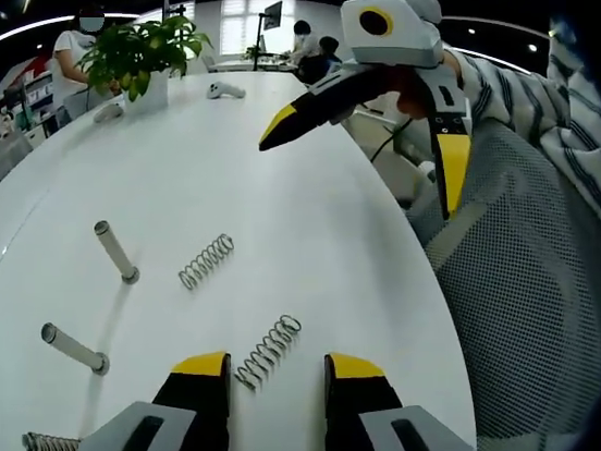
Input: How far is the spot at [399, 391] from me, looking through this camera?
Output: 113 mm.
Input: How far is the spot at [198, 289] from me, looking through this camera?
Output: 151 mm.
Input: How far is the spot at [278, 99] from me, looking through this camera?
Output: 630 mm.
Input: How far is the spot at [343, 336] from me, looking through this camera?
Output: 141 mm.
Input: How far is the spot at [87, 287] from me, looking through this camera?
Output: 128 mm.
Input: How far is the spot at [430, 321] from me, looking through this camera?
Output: 156 mm.
